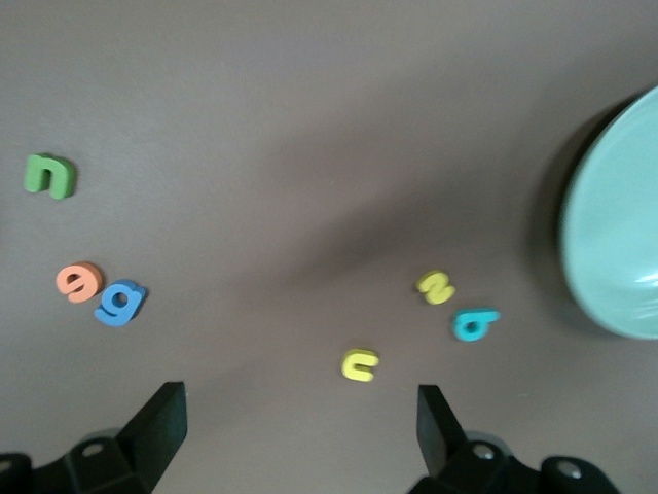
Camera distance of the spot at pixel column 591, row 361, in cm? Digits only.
34.0

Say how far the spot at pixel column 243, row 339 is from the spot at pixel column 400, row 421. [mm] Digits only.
152

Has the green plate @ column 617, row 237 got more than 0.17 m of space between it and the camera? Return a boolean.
True

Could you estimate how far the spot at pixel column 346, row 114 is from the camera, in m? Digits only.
0.262

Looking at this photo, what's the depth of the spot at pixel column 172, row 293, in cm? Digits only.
28.3

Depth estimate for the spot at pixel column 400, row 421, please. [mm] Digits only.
337

